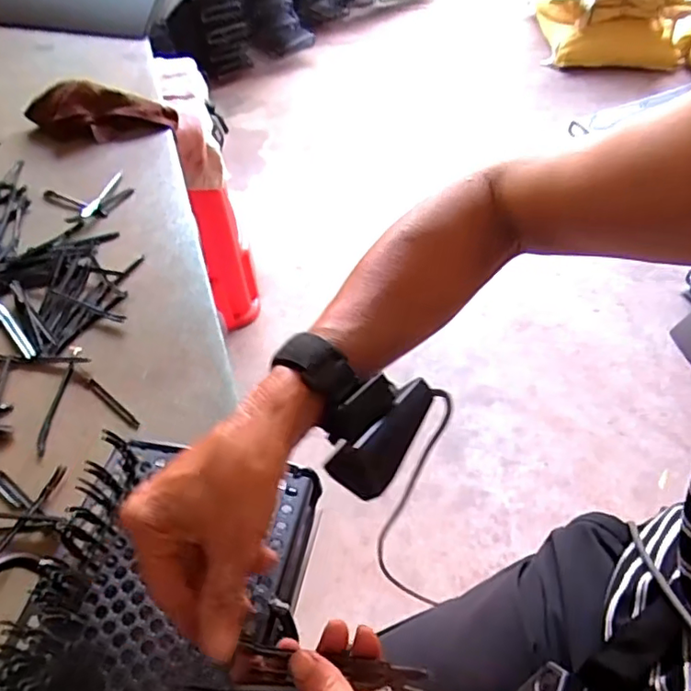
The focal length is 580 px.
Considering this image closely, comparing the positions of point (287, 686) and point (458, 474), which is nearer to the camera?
point (287, 686)

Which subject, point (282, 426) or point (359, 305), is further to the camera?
point (359, 305)

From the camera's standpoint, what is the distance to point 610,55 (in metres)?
2.009

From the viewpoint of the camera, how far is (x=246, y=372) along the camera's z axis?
126.5 centimetres

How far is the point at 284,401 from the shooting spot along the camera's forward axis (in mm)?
296

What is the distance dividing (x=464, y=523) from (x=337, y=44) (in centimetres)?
161.3

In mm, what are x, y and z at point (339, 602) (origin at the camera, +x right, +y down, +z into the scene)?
(-10, 417, 950)

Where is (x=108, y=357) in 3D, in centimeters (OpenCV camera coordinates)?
(-22.3, 1.2, 55.2)

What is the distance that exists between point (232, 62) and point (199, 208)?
0.883 metres

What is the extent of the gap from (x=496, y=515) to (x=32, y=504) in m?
0.816

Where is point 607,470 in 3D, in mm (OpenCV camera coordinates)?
(505, 240, 1126)

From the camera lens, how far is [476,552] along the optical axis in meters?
1.020

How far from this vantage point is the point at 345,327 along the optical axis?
32.1 centimetres

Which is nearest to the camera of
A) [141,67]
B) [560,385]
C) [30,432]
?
[30,432]

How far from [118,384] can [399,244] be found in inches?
12.55

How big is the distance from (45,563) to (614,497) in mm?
1033

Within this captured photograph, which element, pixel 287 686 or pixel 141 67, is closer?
pixel 287 686

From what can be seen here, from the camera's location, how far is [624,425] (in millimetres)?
1180

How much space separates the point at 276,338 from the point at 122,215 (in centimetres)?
63.7

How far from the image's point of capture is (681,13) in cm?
198.1

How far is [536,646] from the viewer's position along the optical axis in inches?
16.90

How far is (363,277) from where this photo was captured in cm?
34.0

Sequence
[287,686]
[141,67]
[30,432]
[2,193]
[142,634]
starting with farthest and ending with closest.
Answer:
1. [141,67]
2. [2,193]
3. [30,432]
4. [142,634]
5. [287,686]
